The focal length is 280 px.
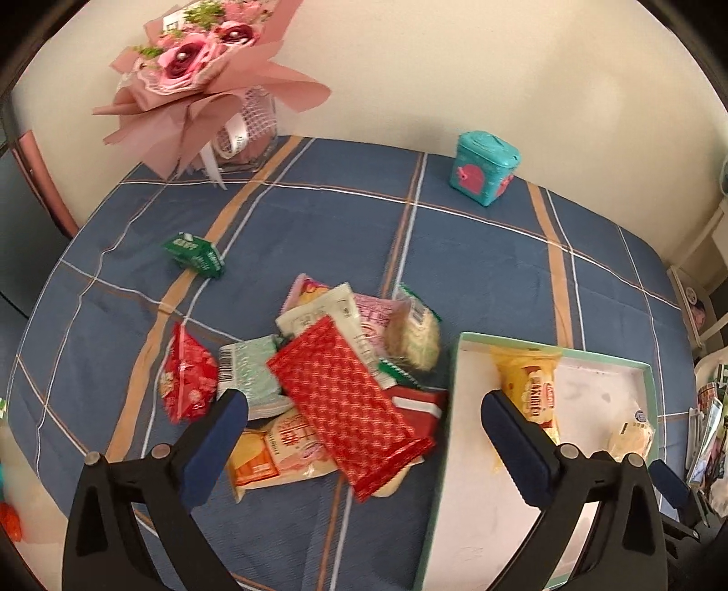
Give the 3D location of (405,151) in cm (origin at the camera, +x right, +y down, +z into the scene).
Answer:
(7.3, -27.5, 41.9)

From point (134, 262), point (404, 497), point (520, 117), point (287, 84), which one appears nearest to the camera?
point (404, 497)

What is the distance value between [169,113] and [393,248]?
0.330 m

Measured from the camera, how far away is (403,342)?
0.210 meters

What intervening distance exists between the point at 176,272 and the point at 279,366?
7.87 inches

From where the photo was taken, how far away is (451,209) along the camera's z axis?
1.121ft

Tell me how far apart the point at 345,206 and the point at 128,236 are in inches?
13.67

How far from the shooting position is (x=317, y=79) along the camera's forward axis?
0.342 metres

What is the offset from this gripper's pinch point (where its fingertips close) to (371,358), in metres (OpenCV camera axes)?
(0.007, -0.001, 0.070)

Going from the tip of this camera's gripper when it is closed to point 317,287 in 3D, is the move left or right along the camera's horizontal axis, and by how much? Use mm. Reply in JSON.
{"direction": "left", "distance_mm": 39}

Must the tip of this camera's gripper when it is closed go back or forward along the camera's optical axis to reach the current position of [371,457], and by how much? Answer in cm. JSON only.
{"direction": "forward", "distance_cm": 2.6}

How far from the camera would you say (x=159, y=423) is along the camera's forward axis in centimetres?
19.6

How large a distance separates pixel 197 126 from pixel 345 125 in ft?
0.861

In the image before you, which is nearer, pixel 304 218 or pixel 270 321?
pixel 270 321

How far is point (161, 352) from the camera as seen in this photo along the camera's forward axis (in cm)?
23.1

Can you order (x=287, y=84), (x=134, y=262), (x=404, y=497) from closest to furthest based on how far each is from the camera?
1. (x=404, y=497)
2. (x=287, y=84)
3. (x=134, y=262)

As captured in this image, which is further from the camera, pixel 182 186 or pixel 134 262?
pixel 182 186

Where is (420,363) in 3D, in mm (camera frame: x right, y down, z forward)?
(44, 40, 211)

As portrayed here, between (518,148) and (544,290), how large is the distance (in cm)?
27.0

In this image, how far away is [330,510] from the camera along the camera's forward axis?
17.7 centimetres

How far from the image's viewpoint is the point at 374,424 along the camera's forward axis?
0.166 m

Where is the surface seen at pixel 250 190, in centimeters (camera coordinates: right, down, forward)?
(-16.1, -17.5, 35.2)

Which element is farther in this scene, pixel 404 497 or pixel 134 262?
pixel 134 262

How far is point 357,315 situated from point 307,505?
0.521 feet

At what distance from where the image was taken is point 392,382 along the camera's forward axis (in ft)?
0.676

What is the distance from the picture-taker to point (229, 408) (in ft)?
0.288

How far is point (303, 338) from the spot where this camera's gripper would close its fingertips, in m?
0.086
